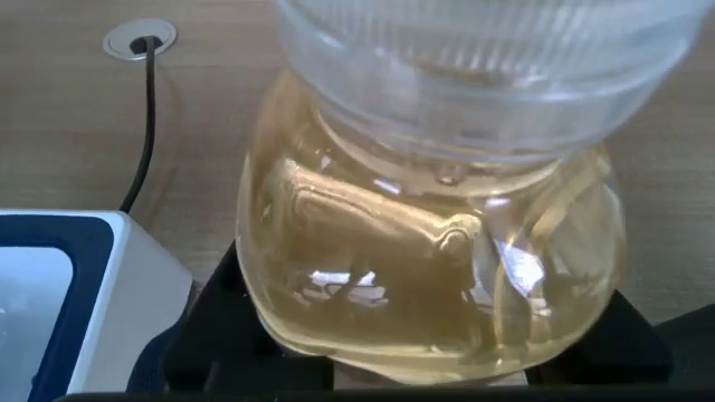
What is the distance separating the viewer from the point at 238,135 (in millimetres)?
239

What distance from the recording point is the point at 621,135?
249mm

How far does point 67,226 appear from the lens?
0.441 ft

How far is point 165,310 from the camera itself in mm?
156

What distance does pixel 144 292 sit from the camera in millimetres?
144

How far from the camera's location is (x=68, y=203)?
0.210 m

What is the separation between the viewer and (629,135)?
25.0cm

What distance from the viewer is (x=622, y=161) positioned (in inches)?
9.39

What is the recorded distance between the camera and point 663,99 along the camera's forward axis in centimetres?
26.8
